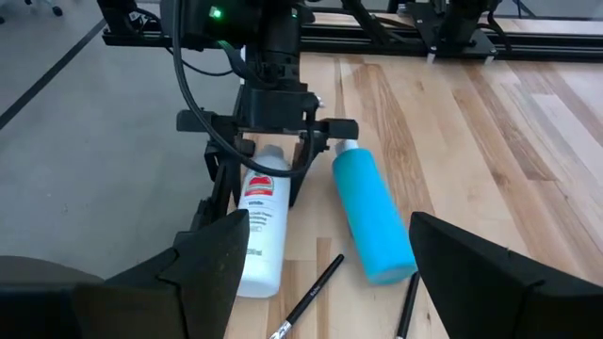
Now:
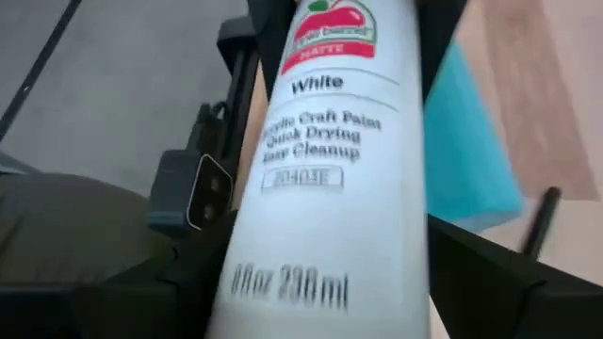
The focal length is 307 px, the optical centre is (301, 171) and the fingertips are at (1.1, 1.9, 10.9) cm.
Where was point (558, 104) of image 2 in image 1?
[425, 205]
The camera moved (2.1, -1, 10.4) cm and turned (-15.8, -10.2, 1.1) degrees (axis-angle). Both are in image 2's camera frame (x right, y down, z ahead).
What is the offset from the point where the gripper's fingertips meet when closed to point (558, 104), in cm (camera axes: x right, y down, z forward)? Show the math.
Same point in image 1: (425, 205)
Lens distortion: small
Corrected for the turn = (425, 205) rotated by (15.8, 10.2, -1.1) degrees = (496, 115)
Shift in x = 496 - 558 = -62 px
Pixels from centre = 496 - 301 = 195 px
Depth = (focal length * move right - pixels from centre * move ahead) / shift = (307 * 2.1 - 195 * 10.4) / (-62) = (644.7 - 2028) / (-62) = -1383.3 / (-62) = 22.3 cm
Right of the camera: about 18.9 cm
Down from the camera: about -4.9 cm
From the fingertips = (right, down, depth) - fingertips = (18.9, -4.9, 22.3) - (1.1, 1.9, 10.9) = (17.8, -6.8, 11.4) cm
If I closed now, would that point be between the fingertips? no
